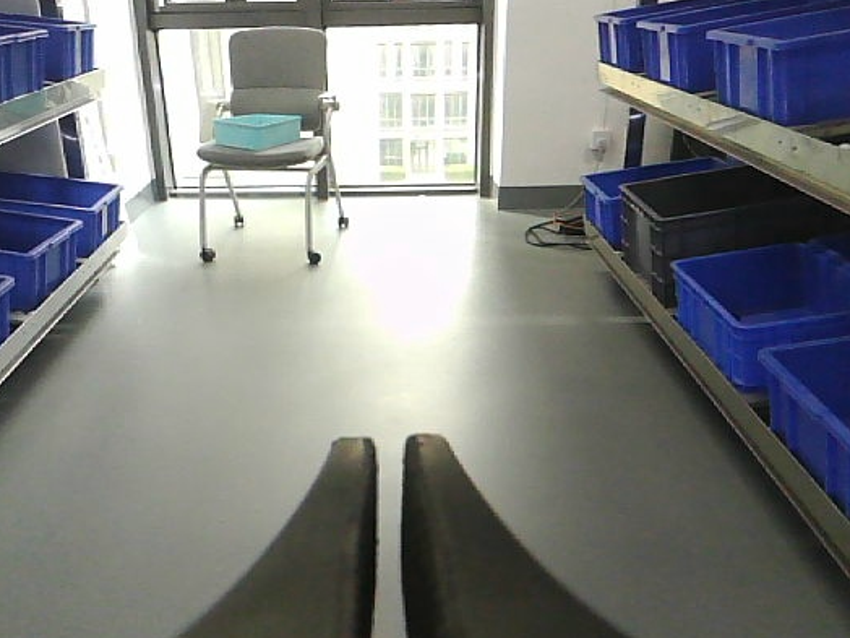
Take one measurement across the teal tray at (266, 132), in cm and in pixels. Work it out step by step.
Real span ≈ 34.8 cm
Opposite edges: (213, 132), (300, 132)
Apparent span = 300 − 213 = 87 px
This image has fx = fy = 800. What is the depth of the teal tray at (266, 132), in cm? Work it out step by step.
Depth = focal length × real span / apparent span = 800 × 34.8 / 87 = 320.0 cm
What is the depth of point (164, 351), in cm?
245.2
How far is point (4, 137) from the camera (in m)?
2.010
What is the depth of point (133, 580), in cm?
150.1
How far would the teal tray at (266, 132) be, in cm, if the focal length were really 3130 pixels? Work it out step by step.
Depth = focal length × real span / apparent span = 3130 × 34.8 / 87 = 1252.0 cm
